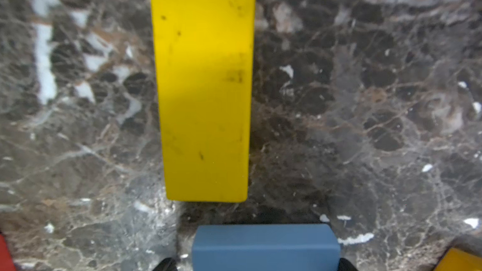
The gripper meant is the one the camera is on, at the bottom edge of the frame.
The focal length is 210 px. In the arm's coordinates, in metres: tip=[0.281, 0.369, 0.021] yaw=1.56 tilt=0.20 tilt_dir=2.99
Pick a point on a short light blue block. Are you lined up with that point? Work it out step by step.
Short light blue block: at (265, 264)
Spot straight below the gripper: (255, 264)
Error right in the image ≈ 0.004 m
Error up in the image ≈ 0.013 m
Image right, in the arm's axes = (cos(yaw), sin(yaw)) = (cos(1.56), sin(1.56)) = (0.011, 1.000)
Image up, in the arm's axes = (-sin(yaw), cos(yaw)) = (-1.000, 0.011)
Move = error right × image right + error up × image up = 0.004 × (0.011, 1.000) + 0.013 × (-1.000, 0.011) = (-0.013, 0.004) m
Target = tip + move = (0.281, 0.369) + (-0.013, 0.004) = (0.268, 0.373) m
Distance to move = √((-0.013)² + 0.004²) = 0.014 m
Lined up (within 0.02 m)? 0.014 < 0.02, so yes
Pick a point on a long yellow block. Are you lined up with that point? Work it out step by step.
Long yellow block: at (203, 75)
Spot straight below the gripper: (255, 264)
Error right in the image ≈ -0.017 m
Error up in the image ≈ 0.076 m
Image right, in the arm's axes = (cos(yaw), sin(yaw)) = (cos(1.56), sin(1.56)) = (0.011, 1.000)
Image up, in the arm's axes = (-sin(yaw), cos(yaw)) = (-1.000, 0.011)
Move = error right × image right + error up × image up = -0.017 × (0.011, 1.000) + 0.076 × (-1.000, 0.011) = (-0.076, -0.016) m
Target = tip + move = (0.281, 0.369) + (-0.076, -0.016) = (0.205, 0.353) m
Distance to move = √((-0.076)² + (-0.016)²) = 0.078 m
Lined up (within 0.02 m)? 0.078 ≥ 0.02, so no
